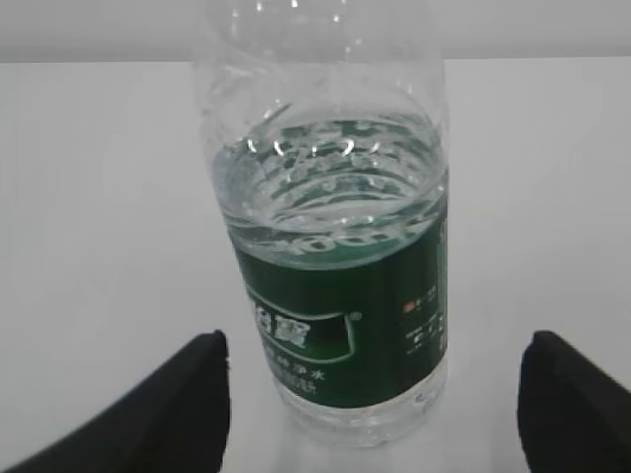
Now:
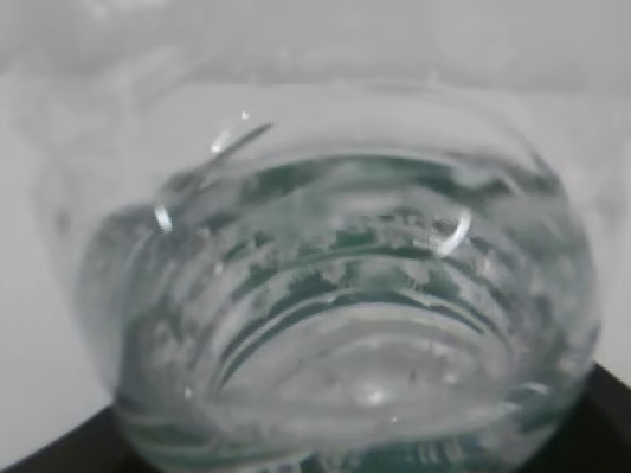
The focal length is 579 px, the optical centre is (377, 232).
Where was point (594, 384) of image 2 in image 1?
on the gripper
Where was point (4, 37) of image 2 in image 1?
[50, 28]
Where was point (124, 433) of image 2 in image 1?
on the gripper
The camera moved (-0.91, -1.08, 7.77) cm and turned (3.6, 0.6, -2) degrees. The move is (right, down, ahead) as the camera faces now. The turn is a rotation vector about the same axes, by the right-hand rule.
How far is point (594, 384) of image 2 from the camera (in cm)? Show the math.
Match in image 1: it moves with the camera, so can't triangulate
Depth ≈ 9.5 cm
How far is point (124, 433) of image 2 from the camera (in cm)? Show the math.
Match in image 1: it moves with the camera, so can't triangulate
Depth ≈ 8.2 cm
